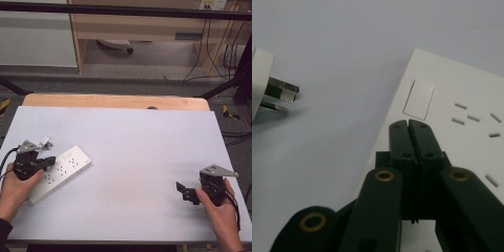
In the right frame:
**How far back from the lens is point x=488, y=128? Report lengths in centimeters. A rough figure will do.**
14

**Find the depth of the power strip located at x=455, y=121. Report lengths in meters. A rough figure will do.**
0.14

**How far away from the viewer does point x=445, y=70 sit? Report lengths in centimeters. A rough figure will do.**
16

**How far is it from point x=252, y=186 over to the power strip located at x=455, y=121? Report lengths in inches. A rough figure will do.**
5

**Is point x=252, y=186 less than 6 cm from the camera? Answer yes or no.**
No.

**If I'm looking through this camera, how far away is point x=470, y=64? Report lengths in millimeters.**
204

